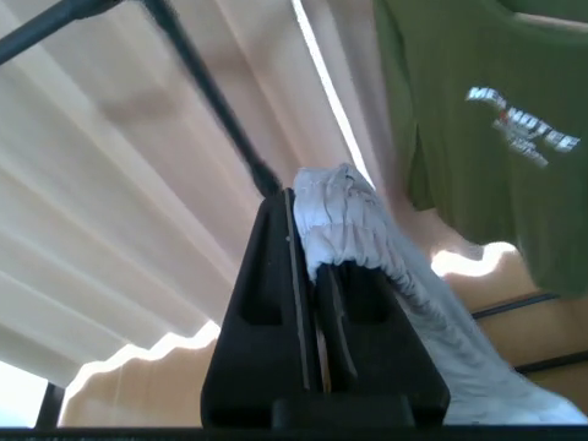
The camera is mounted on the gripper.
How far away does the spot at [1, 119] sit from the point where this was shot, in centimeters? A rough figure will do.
~68 cm.
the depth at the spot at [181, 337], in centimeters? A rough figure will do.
~142 cm.
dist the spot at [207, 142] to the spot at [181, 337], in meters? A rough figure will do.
~0.89 m.
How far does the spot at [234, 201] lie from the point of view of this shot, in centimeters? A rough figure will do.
~94 cm.
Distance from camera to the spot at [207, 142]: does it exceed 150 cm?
No.
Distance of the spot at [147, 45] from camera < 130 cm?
Yes.
